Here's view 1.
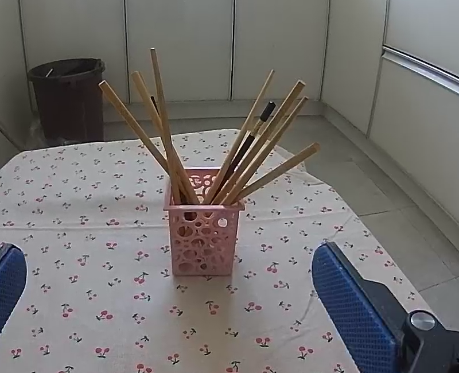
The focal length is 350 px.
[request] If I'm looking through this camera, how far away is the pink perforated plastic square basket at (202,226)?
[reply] 347 mm.
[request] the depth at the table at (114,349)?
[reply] 294 mm.
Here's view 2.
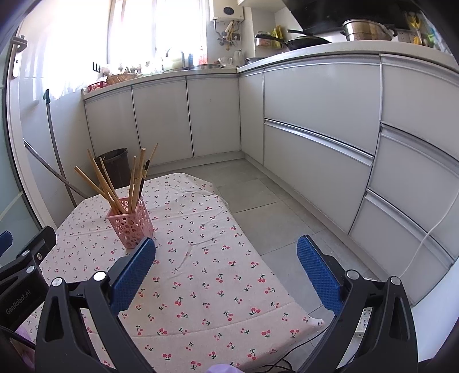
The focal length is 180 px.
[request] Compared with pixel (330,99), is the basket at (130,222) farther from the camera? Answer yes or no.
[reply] No.
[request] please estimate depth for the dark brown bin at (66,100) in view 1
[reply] 961 mm.
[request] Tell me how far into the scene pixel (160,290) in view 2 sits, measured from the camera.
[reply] 267 mm.
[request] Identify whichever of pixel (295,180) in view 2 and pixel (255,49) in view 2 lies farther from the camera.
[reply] Pixel (255,49) in view 2.
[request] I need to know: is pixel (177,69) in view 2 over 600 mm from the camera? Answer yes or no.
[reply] Yes.
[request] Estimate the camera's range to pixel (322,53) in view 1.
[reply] 1362 mm.
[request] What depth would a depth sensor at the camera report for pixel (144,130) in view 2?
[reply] 1146 mm.
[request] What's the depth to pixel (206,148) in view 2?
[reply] 1380 mm.
